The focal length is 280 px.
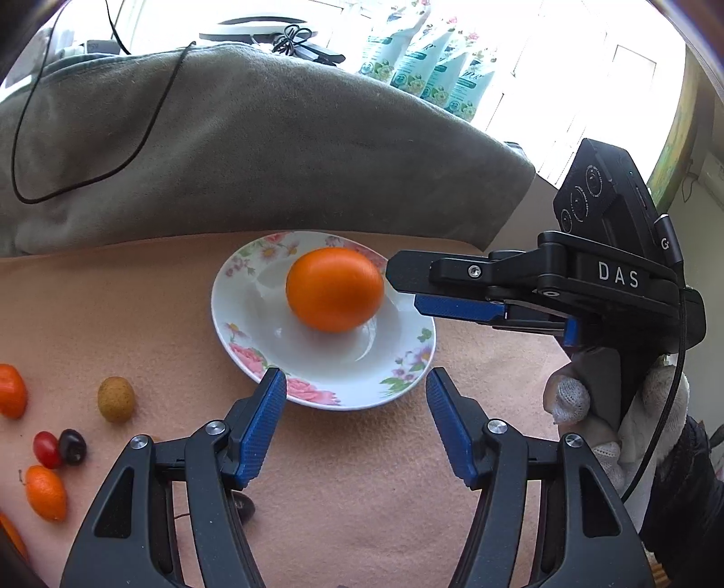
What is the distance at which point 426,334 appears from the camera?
0.731 feet

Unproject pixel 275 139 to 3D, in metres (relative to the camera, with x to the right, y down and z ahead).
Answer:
(-0.067, -0.132, 0.194)

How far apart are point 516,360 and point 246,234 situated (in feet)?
1.067

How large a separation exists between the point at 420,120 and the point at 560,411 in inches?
11.00

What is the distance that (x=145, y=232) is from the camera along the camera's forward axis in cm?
19.7

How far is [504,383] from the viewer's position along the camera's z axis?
0.247m

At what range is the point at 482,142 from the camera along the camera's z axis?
0.287 meters

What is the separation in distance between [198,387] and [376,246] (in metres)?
0.247

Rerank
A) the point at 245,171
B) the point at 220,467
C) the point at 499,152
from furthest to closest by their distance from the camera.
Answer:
the point at 499,152 → the point at 245,171 → the point at 220,467

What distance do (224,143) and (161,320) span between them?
5.79 inches

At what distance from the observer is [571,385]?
0.108 metres

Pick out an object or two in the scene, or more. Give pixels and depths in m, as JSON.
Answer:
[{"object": "peach cloth", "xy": [362, 498], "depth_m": 0.140}, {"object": "grey blanket", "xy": [272, 149], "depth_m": 0.200}]

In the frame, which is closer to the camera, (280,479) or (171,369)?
(280,479)

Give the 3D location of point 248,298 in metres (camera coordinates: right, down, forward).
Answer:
(-0.086, -0.002, 0.209)

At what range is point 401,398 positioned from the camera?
204mm

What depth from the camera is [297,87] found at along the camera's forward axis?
0.173 metres

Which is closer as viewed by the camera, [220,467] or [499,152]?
[220,467]

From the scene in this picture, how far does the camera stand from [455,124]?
0.258 meters
